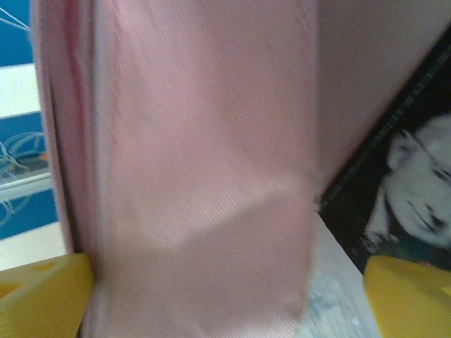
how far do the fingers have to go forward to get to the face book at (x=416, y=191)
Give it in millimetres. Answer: 49 mm
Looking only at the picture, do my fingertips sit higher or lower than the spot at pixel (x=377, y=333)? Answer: higher
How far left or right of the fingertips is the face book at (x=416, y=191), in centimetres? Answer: 9.3 cm right
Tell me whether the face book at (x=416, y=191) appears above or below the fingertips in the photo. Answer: above
